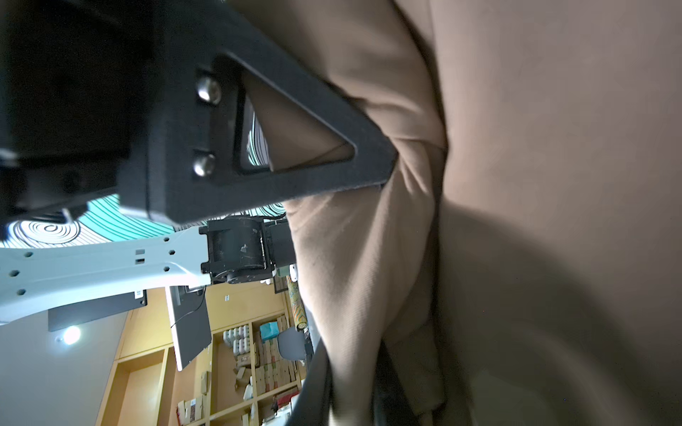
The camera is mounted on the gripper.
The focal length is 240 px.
Range to pixel 287,394? Use a full sentence.
Pixel 287,394 lies at roughly 278.9 centimeters from the camera.
Find the real distance, not the image one, between pixel 393,38 and pixel 406,368. Use a full sentence.
Measured in 3D, the distance from pixel 393,38 to pixel 406,368 is 10.3 centimeters.
Tell me the distance from the viewpoint to pixel 106,146. Use a full sentence.
The picture puts pixel 106,146 at a depth of 6.3 centimeters.
How much is the distance from pixel 344,310 to pixel 183,195? Use a full sentence.
The real-world distance between pixel 344,310 and pixel 183,195 is approximately 6.0 centimeters.
